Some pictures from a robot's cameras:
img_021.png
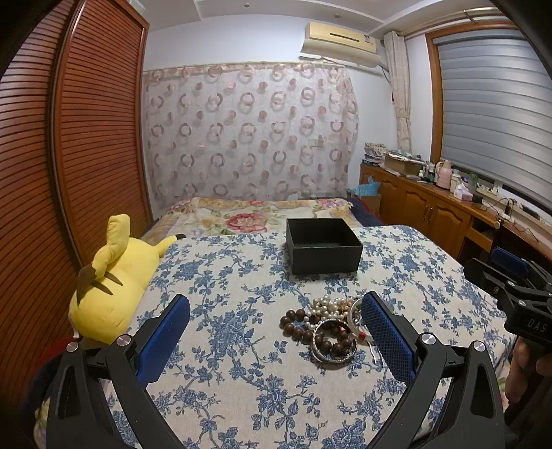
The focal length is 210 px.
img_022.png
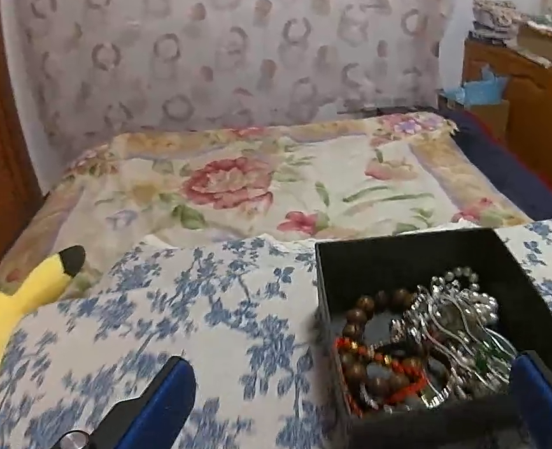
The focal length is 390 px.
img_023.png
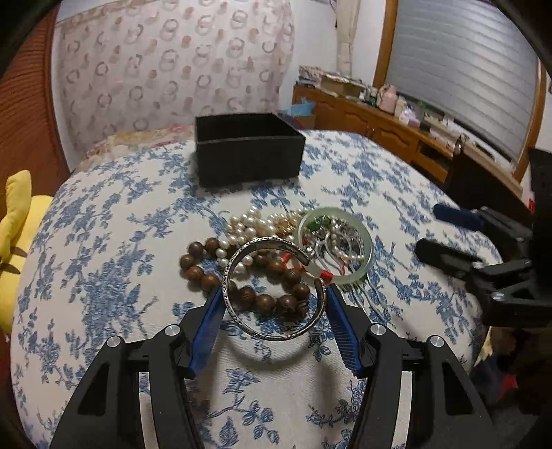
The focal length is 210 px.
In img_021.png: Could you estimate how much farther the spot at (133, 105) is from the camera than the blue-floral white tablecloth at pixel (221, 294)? 54 cm
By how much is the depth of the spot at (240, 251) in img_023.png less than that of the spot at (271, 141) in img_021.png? 192 cm
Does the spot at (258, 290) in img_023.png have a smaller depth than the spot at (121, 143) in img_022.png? Yes
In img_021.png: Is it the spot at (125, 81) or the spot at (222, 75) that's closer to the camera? The spot at (125, 81)
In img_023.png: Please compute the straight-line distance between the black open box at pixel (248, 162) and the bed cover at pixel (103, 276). 19 cm
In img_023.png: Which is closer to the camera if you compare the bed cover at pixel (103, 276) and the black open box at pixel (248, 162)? The bed cover
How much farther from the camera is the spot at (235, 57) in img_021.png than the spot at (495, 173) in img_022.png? 60 cm
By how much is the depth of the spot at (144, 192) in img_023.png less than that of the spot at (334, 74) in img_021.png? 153 cm
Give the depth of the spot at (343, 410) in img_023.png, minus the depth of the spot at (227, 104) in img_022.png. -187 cm
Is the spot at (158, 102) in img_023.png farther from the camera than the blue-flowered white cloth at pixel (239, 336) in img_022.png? Yes
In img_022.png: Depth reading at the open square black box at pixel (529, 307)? 20 cm
